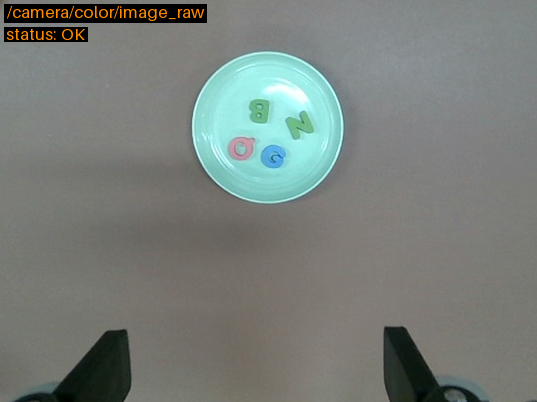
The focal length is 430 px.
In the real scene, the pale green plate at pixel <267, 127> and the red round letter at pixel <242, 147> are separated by 4 cm, point to point.
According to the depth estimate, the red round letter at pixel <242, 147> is 59 cm from the camera.
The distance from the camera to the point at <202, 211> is 62 cm.
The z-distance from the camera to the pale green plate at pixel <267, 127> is 58 cm.
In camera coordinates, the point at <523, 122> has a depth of 56 cm.
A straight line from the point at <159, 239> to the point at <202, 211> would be 8 cm long.
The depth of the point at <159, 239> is 63 cm.
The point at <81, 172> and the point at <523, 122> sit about 61 cm from each other.
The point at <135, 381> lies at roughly 69 cm from the camera.
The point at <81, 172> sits 62 cm from the camera.
